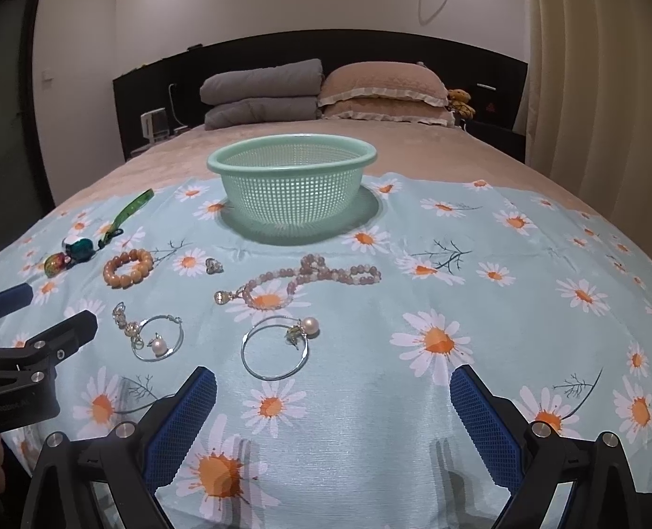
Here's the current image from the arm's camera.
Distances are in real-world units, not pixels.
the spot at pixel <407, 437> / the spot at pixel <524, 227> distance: 32.3 cm.
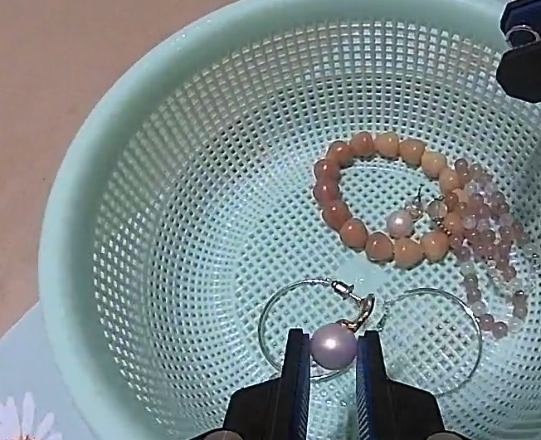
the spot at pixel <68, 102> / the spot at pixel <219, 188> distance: 14.2 cm.
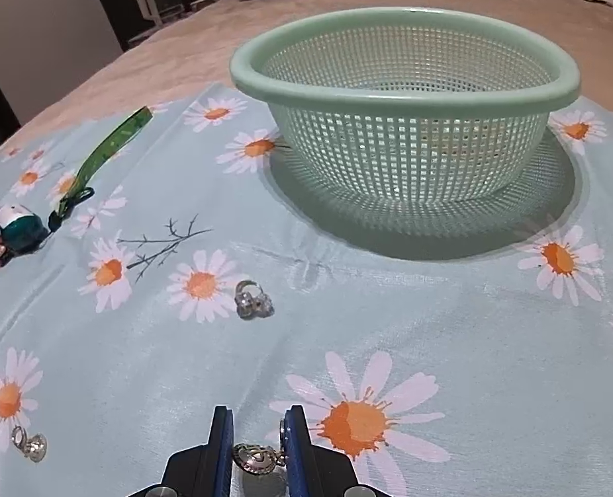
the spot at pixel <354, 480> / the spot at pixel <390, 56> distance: 31.9 cm.
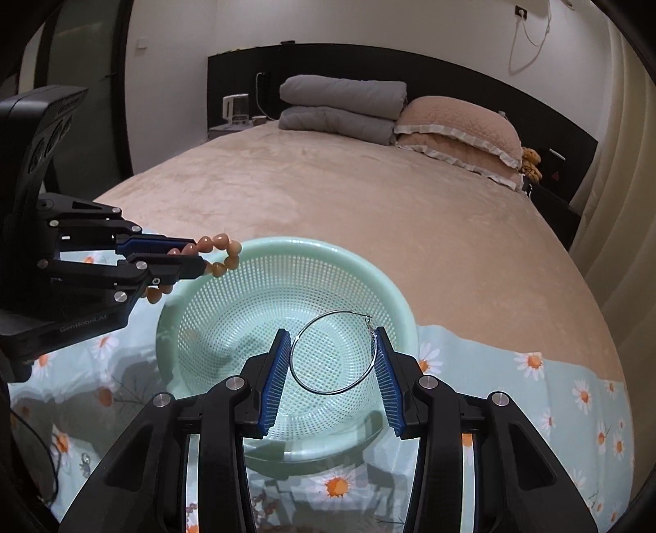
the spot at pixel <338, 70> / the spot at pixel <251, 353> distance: 169.1 cm.
